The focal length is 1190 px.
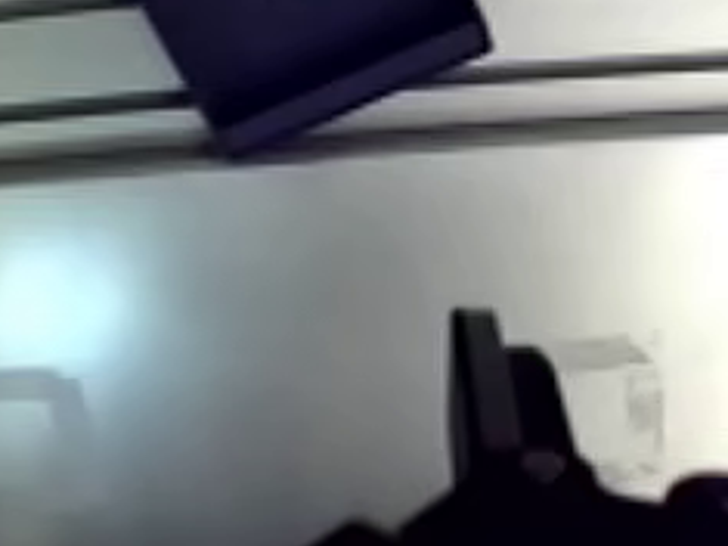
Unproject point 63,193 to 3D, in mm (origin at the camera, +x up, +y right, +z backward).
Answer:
(36, -140, -541)

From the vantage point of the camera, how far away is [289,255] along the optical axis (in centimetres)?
55.7

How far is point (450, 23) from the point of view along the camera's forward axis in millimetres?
499

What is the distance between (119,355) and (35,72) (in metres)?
0.149

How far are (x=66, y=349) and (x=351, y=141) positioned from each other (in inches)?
7.12

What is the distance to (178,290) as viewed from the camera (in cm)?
56.6

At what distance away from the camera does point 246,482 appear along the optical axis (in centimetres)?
62.3

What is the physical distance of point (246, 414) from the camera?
0.603 metres

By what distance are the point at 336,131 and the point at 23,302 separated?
0.177 metres

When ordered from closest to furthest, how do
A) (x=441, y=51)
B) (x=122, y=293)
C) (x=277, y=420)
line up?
(x=441, y=51)
(x=122, y=293)
(x=277, y=420)

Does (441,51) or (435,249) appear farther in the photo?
(435,249)

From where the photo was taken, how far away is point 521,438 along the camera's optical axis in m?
0.132

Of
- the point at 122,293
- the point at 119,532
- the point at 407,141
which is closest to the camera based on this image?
the point at 407,141

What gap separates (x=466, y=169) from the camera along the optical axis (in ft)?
1.747

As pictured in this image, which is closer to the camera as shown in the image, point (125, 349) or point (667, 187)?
point (667, 187)

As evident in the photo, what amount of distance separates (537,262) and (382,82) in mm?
123

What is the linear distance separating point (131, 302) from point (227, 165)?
0.088 metres

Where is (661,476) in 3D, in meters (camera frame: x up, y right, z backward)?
(-0.110, 0.159, -0.620)

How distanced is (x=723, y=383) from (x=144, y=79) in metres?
0.325

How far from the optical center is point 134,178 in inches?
21.13

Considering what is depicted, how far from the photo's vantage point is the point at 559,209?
0.543m

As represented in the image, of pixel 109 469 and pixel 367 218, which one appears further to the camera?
pixel 109 469

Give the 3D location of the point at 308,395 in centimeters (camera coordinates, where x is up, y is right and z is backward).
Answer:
(-6.1, -2.8, -59.6)
